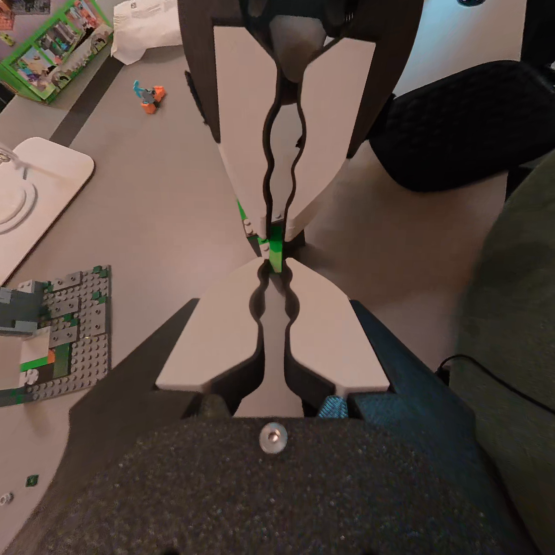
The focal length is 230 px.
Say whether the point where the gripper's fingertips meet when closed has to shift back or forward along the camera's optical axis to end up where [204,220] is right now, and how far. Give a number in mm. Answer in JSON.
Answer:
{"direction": "forward", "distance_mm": 131}

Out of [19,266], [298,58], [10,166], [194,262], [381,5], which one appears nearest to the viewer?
[381,5]

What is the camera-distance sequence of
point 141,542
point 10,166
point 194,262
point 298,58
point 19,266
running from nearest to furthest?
point 141,542 → point 298,58 → point 194,262 → point 19,266 → point 10,166

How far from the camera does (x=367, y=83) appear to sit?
0.317 feet

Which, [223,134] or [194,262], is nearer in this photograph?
[223,134]

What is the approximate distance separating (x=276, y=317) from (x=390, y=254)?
127 millimetres

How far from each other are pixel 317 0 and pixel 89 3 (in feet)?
1.854

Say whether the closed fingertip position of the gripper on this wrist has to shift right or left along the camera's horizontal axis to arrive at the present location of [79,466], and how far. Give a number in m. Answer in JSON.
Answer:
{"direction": "left", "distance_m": 0.039}

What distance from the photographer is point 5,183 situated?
33.6 cm

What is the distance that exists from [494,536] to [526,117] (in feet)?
1.133

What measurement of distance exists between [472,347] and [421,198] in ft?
0.521

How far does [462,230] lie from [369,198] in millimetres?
93

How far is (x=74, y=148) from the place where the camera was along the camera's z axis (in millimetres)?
349

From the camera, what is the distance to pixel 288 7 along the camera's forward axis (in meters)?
0.094

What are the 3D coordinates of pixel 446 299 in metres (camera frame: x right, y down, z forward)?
(0.152, 0.020, 0.209)

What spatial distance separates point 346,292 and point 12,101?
2.162ft

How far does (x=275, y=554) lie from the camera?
3.6cm

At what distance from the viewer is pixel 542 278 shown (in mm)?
131

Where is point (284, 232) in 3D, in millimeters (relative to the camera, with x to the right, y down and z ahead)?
(4, -27, 142)

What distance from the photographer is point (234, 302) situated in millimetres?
92

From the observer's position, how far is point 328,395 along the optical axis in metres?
0.065

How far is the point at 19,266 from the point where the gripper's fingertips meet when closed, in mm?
358

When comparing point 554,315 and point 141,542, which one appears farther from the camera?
point 554,315

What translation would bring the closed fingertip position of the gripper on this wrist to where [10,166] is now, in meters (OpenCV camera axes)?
(-0.398, -0.157, 0.205)

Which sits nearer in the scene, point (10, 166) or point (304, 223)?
point (304, 223)

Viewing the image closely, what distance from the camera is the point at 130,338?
24.2 centimetres

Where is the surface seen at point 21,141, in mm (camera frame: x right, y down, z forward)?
(-411, -219, 374)
